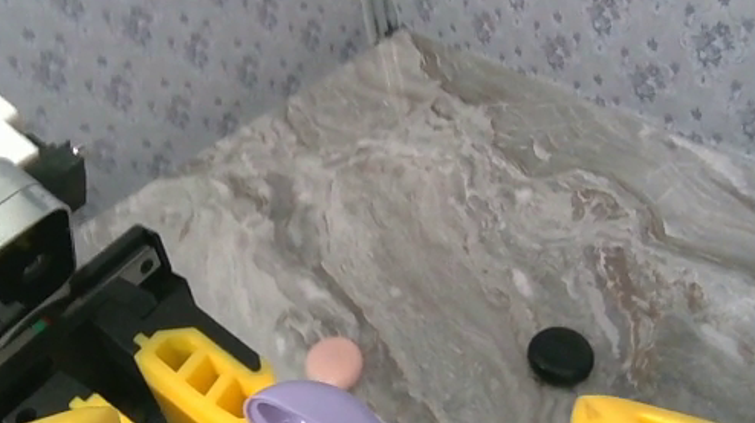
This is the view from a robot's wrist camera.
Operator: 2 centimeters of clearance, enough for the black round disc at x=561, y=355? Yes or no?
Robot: No.
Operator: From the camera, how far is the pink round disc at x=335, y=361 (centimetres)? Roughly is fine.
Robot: 50 centimeters.
